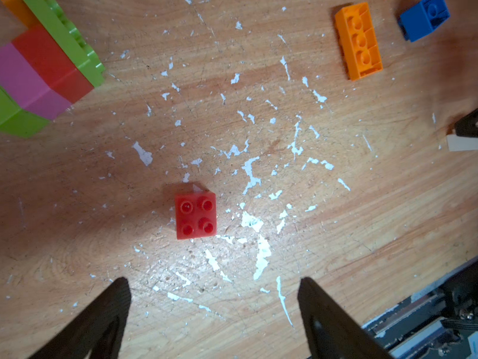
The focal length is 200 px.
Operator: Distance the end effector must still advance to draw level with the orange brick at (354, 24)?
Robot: Roughly 18.2 centimeters ahead of the tips.
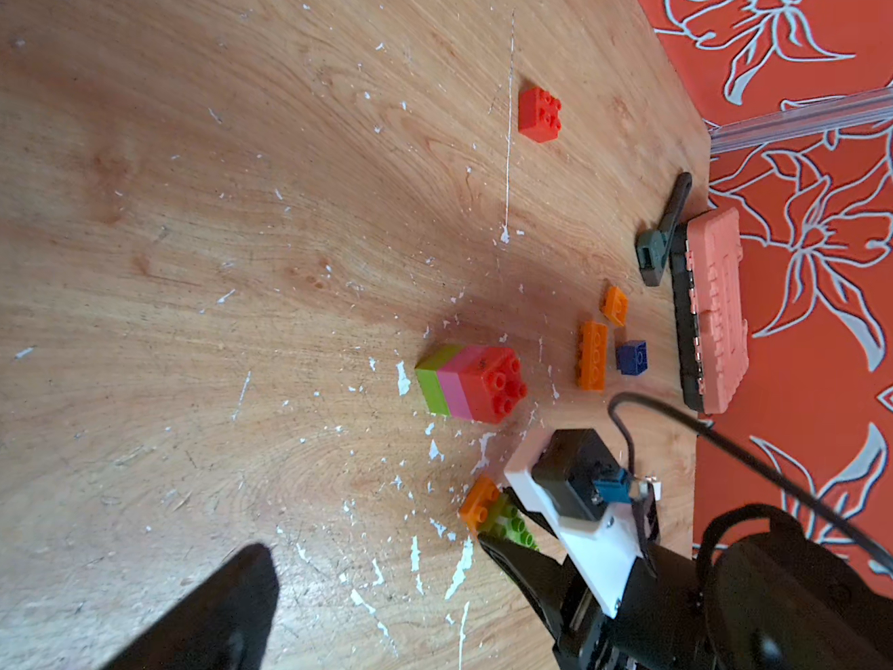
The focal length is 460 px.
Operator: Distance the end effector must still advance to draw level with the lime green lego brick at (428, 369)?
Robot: Roughly 17.5 centimeters ahead of the tips.
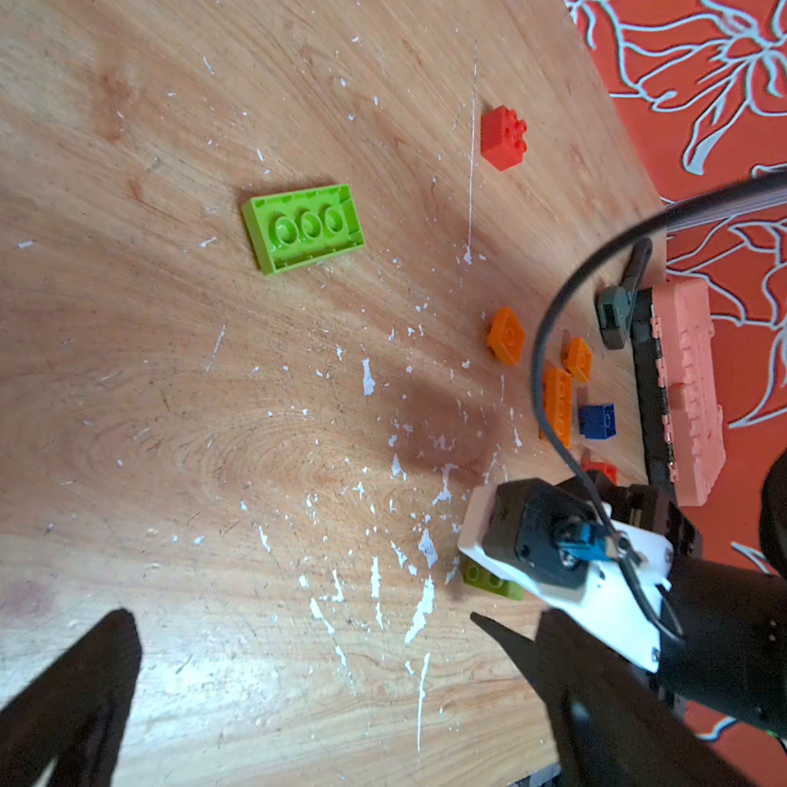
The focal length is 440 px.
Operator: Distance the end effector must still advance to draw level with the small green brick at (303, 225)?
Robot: Roughly 15.8 centimeters ahead of the tips.
